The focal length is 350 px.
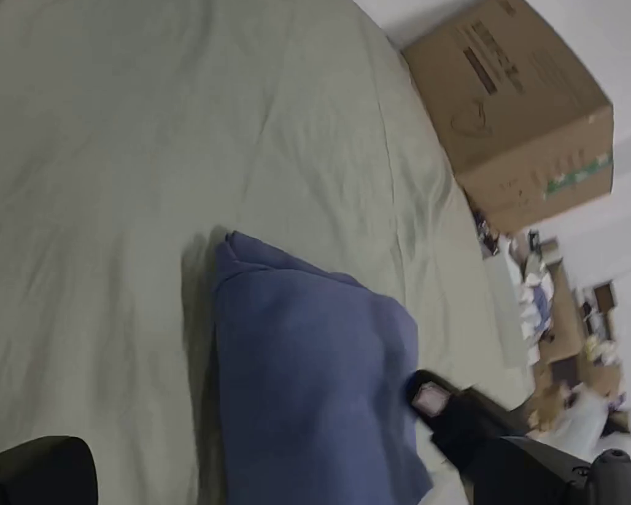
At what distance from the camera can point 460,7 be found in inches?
38.65

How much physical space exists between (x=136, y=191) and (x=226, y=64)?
0.623 ft

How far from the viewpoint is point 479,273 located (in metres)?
0.748

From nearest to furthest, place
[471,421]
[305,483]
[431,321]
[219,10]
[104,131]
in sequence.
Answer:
[305,483] < [104,131] < [471,421] < [219,10] < [431,321]

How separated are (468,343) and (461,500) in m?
0.255

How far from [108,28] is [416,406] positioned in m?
0.383

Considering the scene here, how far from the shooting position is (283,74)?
15.07 inches

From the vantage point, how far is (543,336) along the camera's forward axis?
140.7 cm

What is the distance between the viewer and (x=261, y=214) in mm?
270

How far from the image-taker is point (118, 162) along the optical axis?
0.622ft

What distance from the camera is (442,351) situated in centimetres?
44.5

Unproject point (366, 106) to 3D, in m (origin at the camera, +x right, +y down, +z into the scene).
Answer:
(0.088, -0.244, 0.551)

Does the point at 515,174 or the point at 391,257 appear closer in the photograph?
the point at 391,257

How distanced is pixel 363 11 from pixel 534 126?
645 millimetres

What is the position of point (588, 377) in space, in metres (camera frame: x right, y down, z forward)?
(1.853, 0.792, 1.783)

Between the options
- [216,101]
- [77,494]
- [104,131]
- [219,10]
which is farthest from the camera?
[219,10]

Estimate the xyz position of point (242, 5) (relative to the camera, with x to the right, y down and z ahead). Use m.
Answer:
(-0.090, -0.327, 0.382)

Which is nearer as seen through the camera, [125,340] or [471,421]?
[125,340]

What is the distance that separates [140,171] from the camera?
0.655 feet

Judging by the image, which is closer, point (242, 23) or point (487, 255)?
point (242, 23)

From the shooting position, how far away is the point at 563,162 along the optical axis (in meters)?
0.832

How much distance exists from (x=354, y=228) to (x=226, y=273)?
0.194m

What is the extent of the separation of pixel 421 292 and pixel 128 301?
365mm
